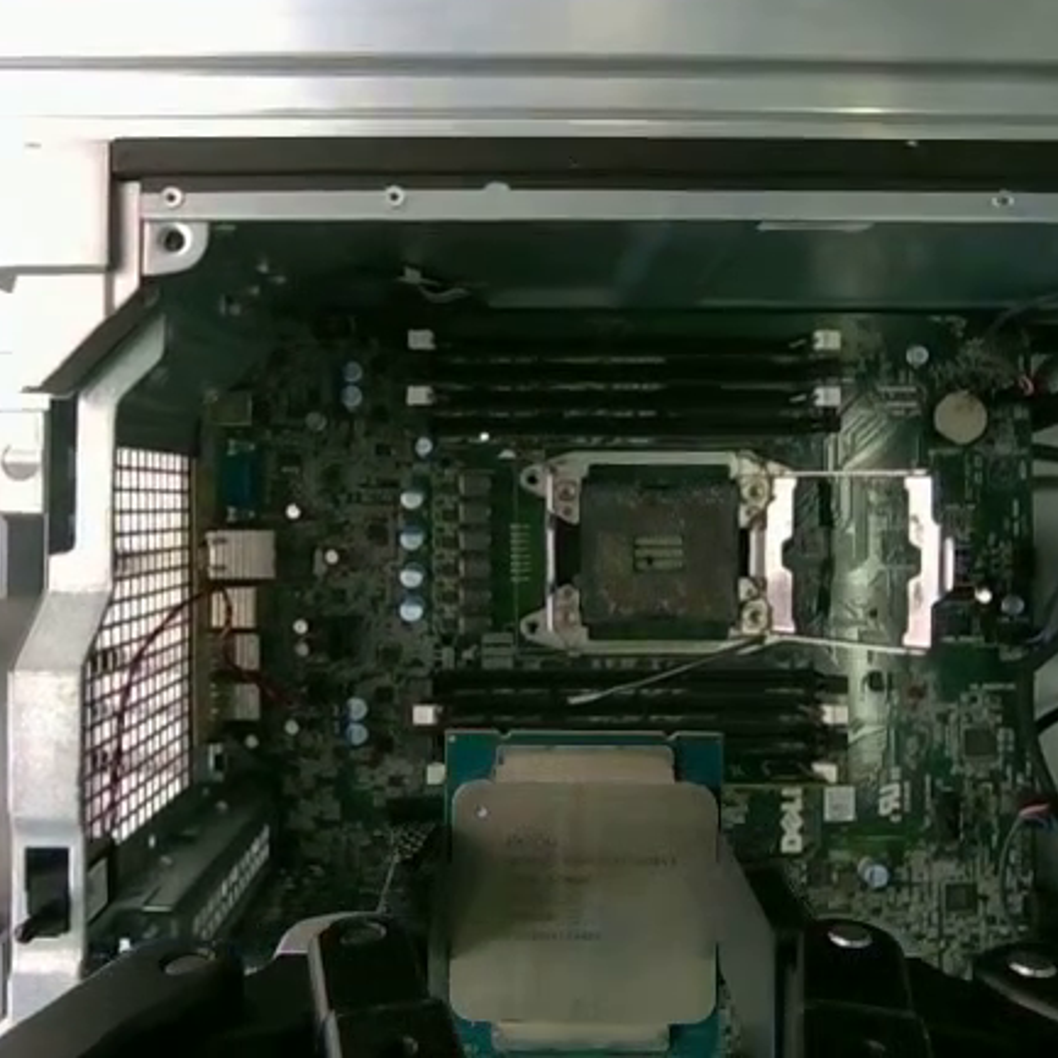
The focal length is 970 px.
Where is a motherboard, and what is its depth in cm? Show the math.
Pixel: (734, 526)
Endpoints: (213, 628), (1011, 645)
Apparent size = √((1011 − 213)² + (645 − 628)²) = 798 px
Real size ≈ 29.4 cm
Depth = focal length × real size ÷ apparent size = 970 × 29.4 ÷ 798 = 35.7 cm
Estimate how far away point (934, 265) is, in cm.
29.1
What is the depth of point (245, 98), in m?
0.388
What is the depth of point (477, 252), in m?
0.296
